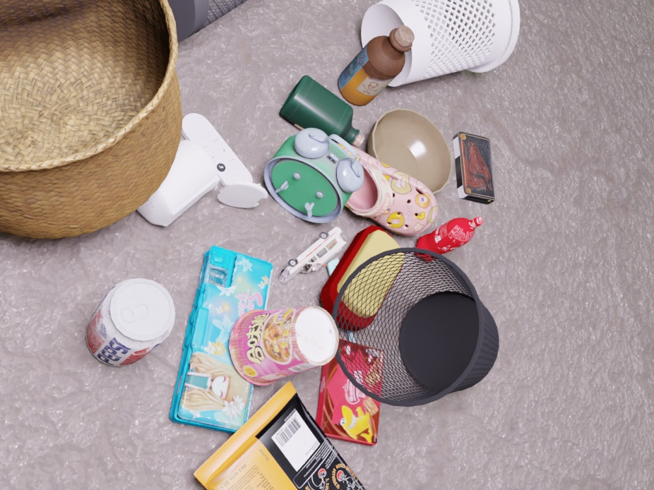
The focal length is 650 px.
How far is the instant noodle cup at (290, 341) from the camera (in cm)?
78.6
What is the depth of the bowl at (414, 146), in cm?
104.5
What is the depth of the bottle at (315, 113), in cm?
99.1
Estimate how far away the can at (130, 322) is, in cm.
72.6
